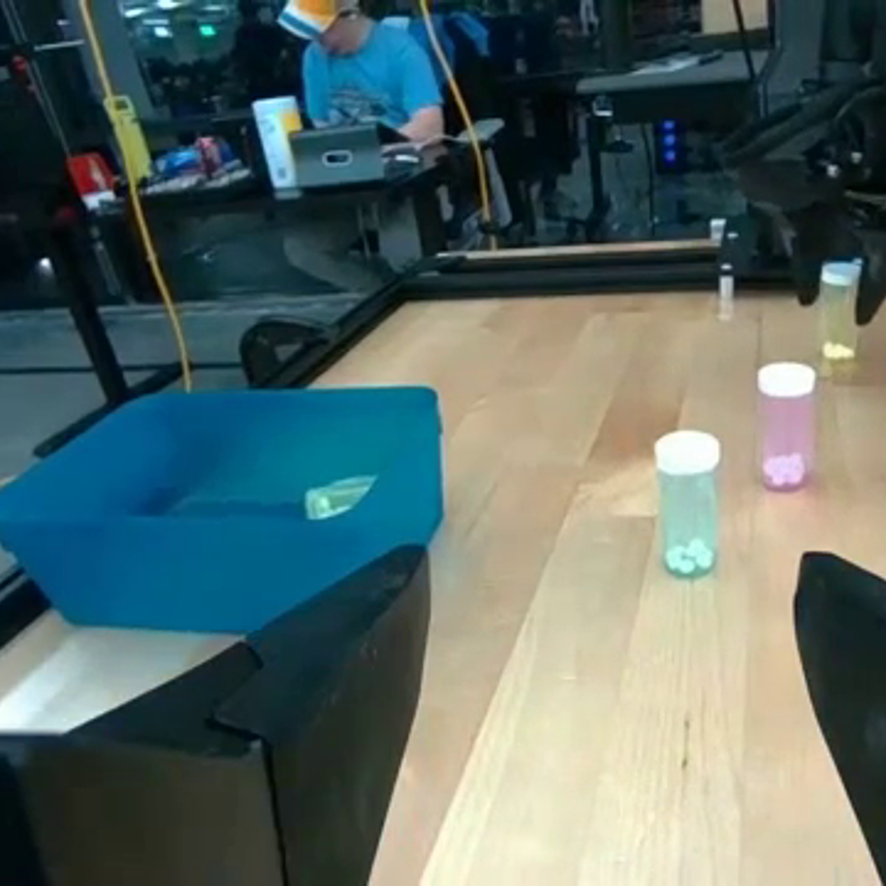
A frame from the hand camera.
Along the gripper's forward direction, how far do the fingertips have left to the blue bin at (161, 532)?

197 mm

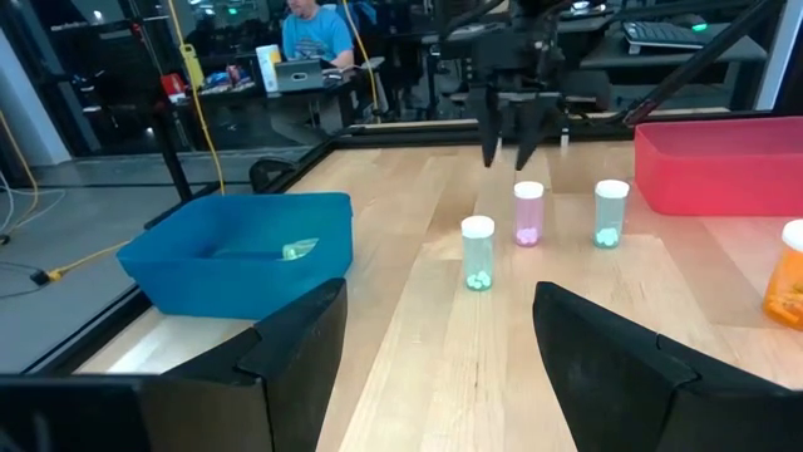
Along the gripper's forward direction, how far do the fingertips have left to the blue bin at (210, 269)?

198 mm

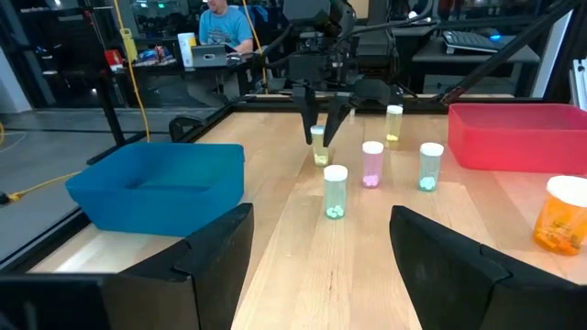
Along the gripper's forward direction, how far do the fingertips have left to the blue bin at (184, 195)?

185 mm

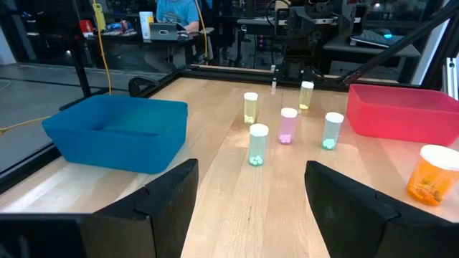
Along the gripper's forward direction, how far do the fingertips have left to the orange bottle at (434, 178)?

150 mm

